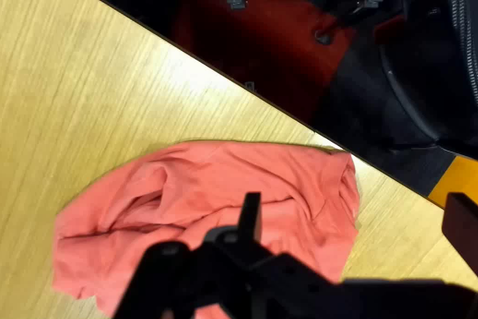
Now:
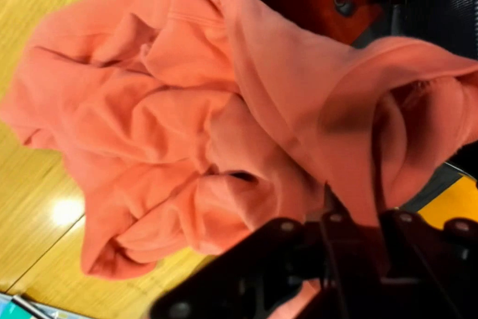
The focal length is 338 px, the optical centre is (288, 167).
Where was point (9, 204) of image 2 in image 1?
hidden
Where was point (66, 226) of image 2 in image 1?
hidden
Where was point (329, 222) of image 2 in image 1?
on the gripper
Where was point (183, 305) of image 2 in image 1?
on the gripper
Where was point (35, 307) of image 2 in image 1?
out of view
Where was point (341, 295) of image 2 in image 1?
on the gripper
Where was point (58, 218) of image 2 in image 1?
hidden
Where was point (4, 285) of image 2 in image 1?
out of view
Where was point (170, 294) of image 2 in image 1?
on the gripper
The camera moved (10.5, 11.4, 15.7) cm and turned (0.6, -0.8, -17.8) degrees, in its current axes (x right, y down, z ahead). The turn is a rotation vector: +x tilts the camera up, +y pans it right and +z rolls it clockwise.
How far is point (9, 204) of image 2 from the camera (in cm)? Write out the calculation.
Match in image 1: hidden, so can't triangulate
Depth ≈ 48.8 cm
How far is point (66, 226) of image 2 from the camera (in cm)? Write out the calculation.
Match in image 1: hidden, so can't triangulate
Depth ≈ 49.7 cm
